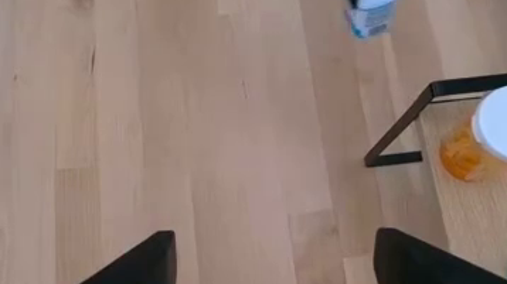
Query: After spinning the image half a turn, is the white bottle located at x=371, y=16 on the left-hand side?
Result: yes
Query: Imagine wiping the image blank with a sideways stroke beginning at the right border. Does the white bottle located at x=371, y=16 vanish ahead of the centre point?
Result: yes
